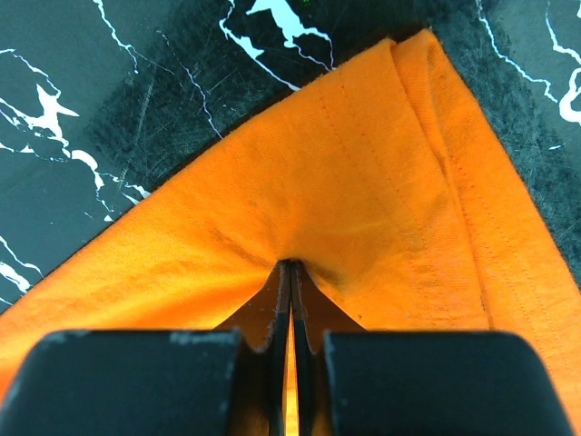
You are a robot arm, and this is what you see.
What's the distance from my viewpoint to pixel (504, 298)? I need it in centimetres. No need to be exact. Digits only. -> 13
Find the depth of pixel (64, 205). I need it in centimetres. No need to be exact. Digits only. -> 15
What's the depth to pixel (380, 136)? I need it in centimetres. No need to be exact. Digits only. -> 10
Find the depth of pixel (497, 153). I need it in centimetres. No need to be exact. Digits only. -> 10
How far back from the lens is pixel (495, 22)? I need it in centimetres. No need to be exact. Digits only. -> 9
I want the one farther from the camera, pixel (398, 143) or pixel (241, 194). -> pixel (241, 194)
